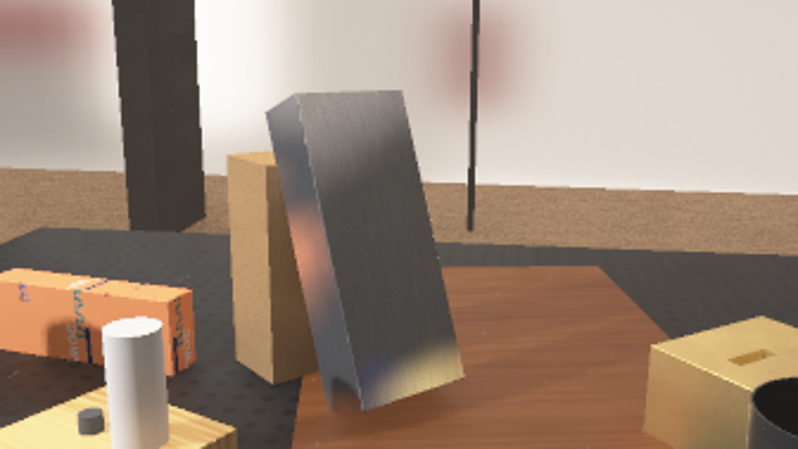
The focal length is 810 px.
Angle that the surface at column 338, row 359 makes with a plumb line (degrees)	1
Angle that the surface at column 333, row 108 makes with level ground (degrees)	69
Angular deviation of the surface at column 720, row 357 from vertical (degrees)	89
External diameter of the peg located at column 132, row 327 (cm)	2.8
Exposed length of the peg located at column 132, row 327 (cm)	6.3
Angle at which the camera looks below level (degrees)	13
